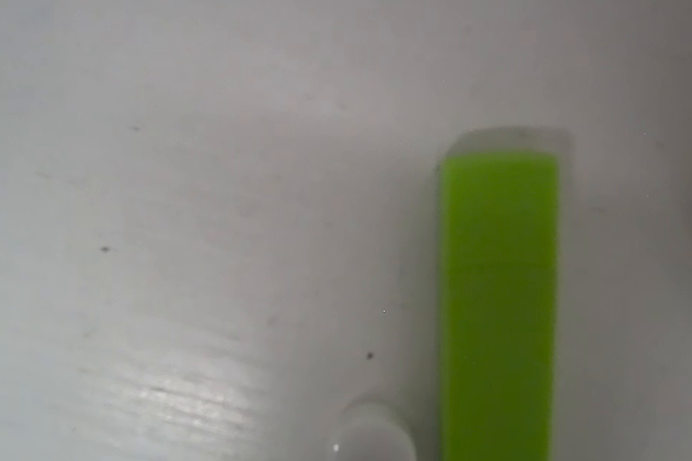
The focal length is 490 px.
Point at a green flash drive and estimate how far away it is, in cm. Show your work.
Pixel: (498, 246)
Edge pixels: (440, 328), (554, 329)
Size in the image = √((554 - 440)² + (329 - 328)²) = 114 px
True size ≈ 1.8 cm
Depth = focal length · true size / size in the image = 490 · 1.8 / 114 = 7.7 cm
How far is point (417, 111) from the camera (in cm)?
7.5
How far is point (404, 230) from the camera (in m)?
0.079
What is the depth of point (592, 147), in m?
0.075
